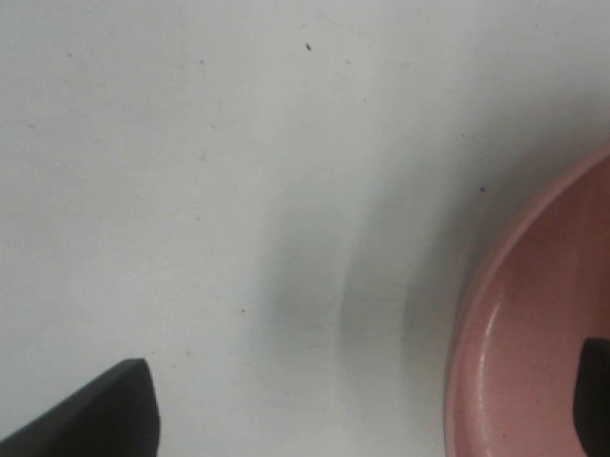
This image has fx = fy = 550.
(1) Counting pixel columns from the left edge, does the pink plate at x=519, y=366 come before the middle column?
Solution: no
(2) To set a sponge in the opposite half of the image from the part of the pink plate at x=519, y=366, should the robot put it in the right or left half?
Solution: left
